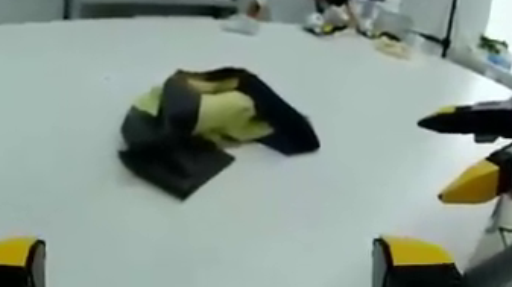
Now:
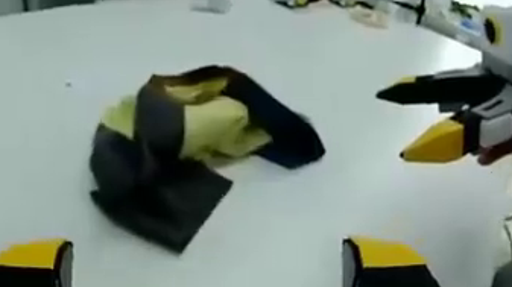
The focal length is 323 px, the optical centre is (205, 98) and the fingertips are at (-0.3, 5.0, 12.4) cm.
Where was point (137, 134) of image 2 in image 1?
[161, 112]
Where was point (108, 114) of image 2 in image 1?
[139, 99]
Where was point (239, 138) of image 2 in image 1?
[245, 125]
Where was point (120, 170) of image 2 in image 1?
[145, 135]
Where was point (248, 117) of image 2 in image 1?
[254, 109]
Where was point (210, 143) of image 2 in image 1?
[220, 126]
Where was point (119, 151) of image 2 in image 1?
[145, 122]
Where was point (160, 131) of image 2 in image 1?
[179, 109]
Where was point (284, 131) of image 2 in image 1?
[284, 125]
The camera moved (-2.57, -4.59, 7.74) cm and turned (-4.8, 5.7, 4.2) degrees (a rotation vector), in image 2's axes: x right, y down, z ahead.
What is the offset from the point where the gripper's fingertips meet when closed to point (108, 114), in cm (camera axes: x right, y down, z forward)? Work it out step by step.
Same point in image 1: (139, 99)
Lens distortion: small
Corrected for the turn = (139, 99) rotated by (4.8, -5.7, -4.2) degrees = (104, 78)
Shift in y = 78 - 114 = -36 px
Pixels from centre = 78 - 98 = -20 px
Depth = (focal length · move down - pixels from centre · move ahead) / shift = (323 · (-4.59) - (-20) · 7.74) / (-36) = (-1482.57 - (-154.8)) / (-36) = -1327.77 / (-36) = 36.9 cm
Right of the camera ≈ -11.4 cm
Down from the camera ≈ 1.9 cm
Offset = (right, down, depth) - fingertips = (-11.4, 1.9, 36.9) - (-0.3, 5.0, 12.4) = (-11.1, -3.1, 24.5) cm
Between the fingers? no
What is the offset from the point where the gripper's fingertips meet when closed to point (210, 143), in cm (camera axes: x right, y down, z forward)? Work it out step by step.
Same point in image 1: (220, 126)
Lens distortion: small
Corrected for the turn = (220, 126) rotated by (4.8, -5.7, -4.2) degrees = (189, 99)
Shift in y = 99 - 143 = -44 px
Pixels from centre = 99 - 98 = 1 px
Depth = (focal length · move down - pixels from centre · move ahead) / shift = (323 · (-4.59) - 1 · 7.74) / (-44) = (-1482.57 - 7.74) / (-44) = -1490.31 / (-44) = 33.9 cm
Right of the camera = (x - centre x) · depth / focal length = (210 - 205) · 33.9 / 323 = 0.5 cm
Down from the camera = (y - centre y) · depth / focal length = (143 - 98) · 33.9 / 323 = 4.7 cm
Offset = (right, down, depth) - fingertips = (0.5, 4.7, 33.9) - (-0.3, 5.0, 12.4) = (0.8, -0.3, 21.5) cm
Between the fingers? no
